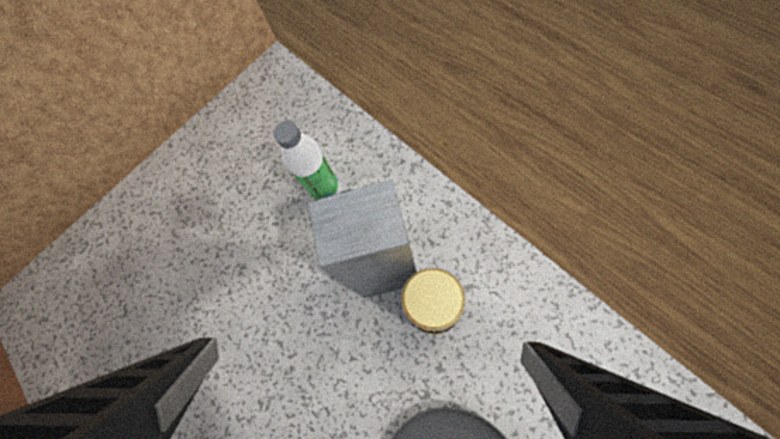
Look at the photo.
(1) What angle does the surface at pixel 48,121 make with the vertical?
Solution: approximately 0 deg
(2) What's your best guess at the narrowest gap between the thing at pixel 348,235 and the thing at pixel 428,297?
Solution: approximately 0.008 m
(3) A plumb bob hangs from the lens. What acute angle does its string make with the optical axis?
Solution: approximately 23 deg
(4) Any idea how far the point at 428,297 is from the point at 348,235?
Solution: approximately 0.111 m
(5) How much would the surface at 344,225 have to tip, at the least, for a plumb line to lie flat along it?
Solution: approximately 90 deg
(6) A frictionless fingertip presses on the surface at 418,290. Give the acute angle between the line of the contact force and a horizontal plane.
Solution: approximately 90 deg
